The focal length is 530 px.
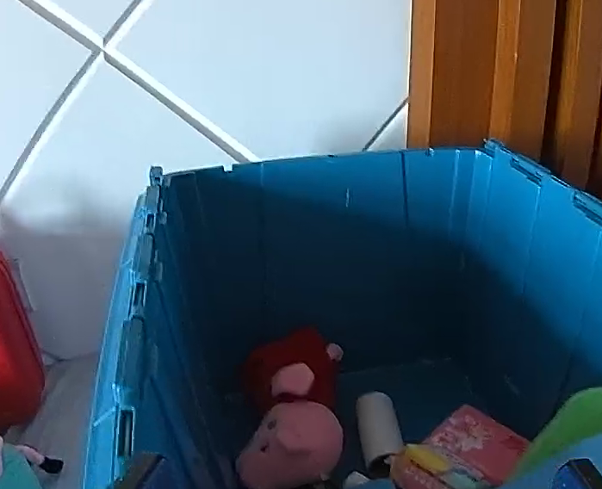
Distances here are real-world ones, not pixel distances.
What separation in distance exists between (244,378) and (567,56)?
2.146 feet

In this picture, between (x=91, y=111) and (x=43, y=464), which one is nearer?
(x=43, y=464)

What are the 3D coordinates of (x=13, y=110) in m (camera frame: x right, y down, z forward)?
(-0.365, -0.179, 0.589)

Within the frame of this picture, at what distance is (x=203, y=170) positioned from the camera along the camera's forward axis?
53.4 cm

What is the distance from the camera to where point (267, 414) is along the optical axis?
1.694 feet

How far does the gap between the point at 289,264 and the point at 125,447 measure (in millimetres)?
403

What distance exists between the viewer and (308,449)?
471 mm

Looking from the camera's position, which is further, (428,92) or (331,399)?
(428,92)

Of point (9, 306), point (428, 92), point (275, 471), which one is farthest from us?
point (428, 92)

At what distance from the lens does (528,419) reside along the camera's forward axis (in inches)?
19.16

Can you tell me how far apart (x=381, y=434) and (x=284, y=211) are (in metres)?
0.253

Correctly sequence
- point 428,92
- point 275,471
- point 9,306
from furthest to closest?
point 428,92
point 9,306
point 275,471

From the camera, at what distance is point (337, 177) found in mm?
562

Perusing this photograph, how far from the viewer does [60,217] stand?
66.4cm

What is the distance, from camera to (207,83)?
0.679 m

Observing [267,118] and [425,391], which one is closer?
[425,391]

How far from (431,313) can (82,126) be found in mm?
506

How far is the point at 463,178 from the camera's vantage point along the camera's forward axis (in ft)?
1.929

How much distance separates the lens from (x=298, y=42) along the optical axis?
69.8 centimetres

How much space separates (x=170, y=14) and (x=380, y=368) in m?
0.528

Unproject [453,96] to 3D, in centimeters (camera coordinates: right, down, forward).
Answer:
(20.6, -21.1, 70.1)

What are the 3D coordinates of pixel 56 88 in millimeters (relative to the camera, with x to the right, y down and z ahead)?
(-310, -204, 603)

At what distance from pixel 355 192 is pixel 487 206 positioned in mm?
147
